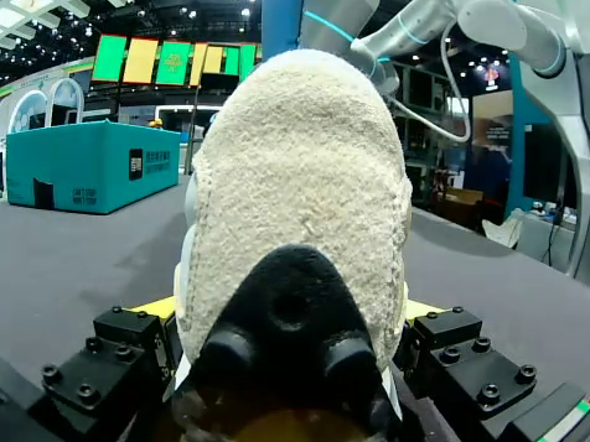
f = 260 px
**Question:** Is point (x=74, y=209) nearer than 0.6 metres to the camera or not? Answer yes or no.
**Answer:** yes

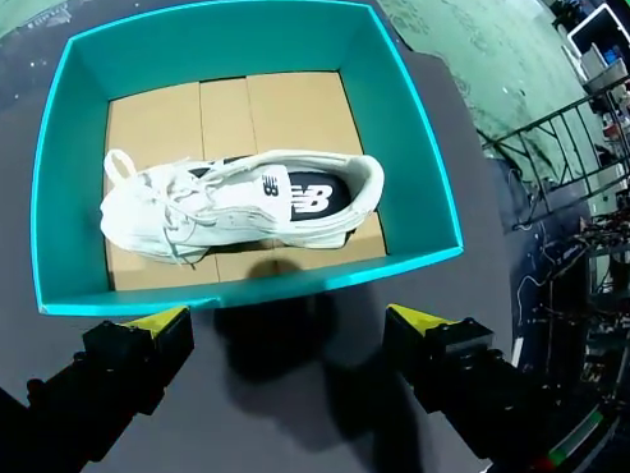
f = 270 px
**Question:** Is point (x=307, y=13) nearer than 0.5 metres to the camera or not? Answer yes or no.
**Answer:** yes

